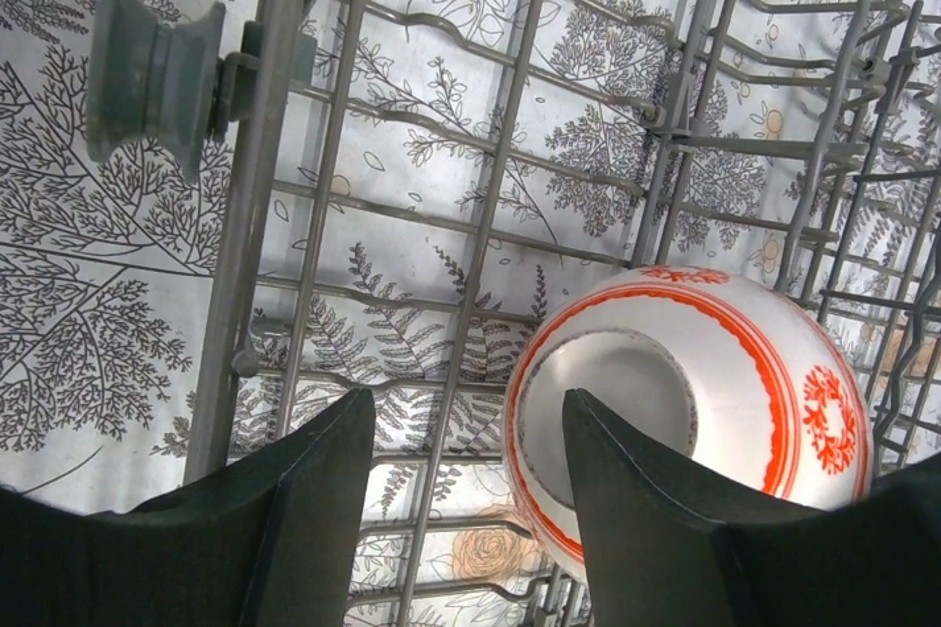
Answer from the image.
If the centre marker had to be moved to sit on the red-and-white patterned ceramic bowl at (688,346), should the marker go right or left?
=> Right.
If the dish rack at (862,79) were pushed sideways toward the image's nearest edge, would it go right or left?
=> Right.
